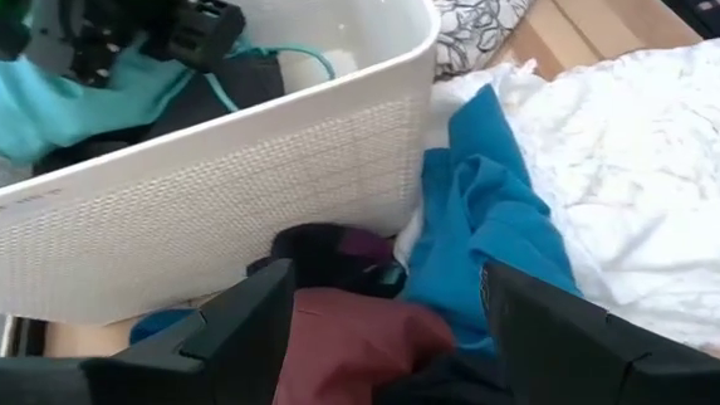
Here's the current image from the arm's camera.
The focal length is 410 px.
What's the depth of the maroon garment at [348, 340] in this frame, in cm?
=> Approximately 23.7 cm.
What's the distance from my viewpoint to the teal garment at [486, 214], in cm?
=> 28.4 cm.
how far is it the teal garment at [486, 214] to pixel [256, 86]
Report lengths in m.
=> Best guess: 0.237 m.
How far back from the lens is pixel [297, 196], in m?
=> It's roughly 0.260 m from the lens.
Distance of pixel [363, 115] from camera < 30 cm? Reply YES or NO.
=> YES
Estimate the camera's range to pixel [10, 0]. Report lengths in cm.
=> Approximately 21.2 cm.
